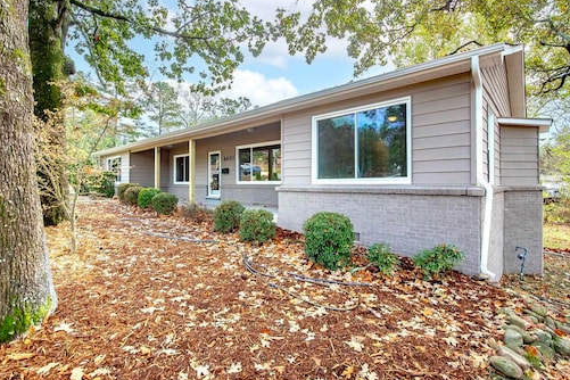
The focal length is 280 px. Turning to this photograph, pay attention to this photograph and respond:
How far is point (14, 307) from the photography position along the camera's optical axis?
2.33 m

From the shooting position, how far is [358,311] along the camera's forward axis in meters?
3.22

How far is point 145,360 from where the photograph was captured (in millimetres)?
2192

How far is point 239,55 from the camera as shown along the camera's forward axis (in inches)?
374

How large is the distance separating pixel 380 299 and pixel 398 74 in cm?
344

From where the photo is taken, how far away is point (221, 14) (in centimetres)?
893

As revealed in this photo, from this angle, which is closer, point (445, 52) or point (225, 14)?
point (225, 14)

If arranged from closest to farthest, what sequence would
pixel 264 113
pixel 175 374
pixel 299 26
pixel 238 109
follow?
pixel 175 374 → pixel 264 113 → pixel 299 26 → pixel 238 109

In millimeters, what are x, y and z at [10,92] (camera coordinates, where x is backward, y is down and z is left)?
(-2286, -839, 2355)

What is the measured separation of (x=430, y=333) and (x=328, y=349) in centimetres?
115

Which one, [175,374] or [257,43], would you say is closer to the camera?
[175,374]

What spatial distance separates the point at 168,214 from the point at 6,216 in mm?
7008

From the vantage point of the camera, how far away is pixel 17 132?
7.75 feet

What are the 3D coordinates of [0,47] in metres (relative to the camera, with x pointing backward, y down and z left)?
(-2.20, -1.19, 2.37)

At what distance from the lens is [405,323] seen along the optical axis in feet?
9.94

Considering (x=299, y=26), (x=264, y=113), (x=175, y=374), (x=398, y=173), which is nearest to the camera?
(x=175, y=374)

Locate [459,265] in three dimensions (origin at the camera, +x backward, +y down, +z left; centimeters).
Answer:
(-436, 115, -267)

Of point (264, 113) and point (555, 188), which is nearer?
point (264, 113)

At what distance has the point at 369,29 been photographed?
30.4 feet

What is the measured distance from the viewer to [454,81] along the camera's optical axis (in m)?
4.31

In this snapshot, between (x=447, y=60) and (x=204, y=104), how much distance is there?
1121 inches

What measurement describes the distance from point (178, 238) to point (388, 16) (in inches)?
407

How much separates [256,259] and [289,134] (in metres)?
3.18
